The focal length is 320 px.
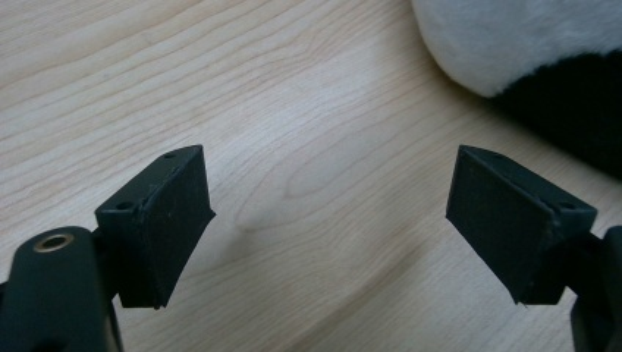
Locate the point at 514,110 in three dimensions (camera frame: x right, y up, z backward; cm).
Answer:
(8.4, 2.7, -13.0)

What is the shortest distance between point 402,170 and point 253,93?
0.232ft

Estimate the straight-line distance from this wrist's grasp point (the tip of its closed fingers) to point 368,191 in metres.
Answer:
0.014

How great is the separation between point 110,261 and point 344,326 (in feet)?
0.231

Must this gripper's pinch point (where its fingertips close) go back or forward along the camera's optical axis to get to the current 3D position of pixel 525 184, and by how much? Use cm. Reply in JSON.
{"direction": "back", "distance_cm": 3.7}

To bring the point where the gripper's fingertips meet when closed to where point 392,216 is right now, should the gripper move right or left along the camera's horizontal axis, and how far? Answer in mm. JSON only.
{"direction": "right", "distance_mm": 20}

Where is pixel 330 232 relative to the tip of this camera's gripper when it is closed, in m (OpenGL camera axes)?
(-0.003, -0.014, -0.001)

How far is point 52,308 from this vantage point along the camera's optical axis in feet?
0.164

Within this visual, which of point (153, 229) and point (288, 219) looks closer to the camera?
point (153, 229)

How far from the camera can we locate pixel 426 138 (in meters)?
0.130

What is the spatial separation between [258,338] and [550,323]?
0.095 m

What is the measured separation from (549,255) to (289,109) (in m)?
0.101

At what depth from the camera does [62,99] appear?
135 millimetres

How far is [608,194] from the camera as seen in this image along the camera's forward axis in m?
0.121

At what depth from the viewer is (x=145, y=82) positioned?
0.455 ft

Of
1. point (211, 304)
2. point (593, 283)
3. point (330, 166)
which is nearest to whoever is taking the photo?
point (593, 283)

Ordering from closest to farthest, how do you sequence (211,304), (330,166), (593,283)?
(593,283) → (211,304) → (330,166)

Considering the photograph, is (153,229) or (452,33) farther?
(452,33)

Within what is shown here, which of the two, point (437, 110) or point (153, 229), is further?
point (437, 110)

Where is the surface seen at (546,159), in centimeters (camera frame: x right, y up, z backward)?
(9.5, 0.7, -12.6)

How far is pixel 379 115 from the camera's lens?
13.4cm

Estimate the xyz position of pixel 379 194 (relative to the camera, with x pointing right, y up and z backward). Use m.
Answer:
(0.026, -0.007, -0.119)

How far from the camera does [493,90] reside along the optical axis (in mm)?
126

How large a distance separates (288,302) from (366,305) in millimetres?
26

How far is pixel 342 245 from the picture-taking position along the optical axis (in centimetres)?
11.2

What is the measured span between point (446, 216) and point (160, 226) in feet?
0.309

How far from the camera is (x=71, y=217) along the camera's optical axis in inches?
4.50
